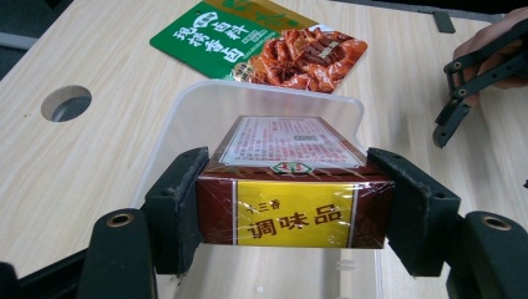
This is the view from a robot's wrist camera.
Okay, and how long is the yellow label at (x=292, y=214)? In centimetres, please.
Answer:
3.4 cm
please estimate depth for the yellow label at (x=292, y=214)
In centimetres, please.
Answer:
8.0 cm
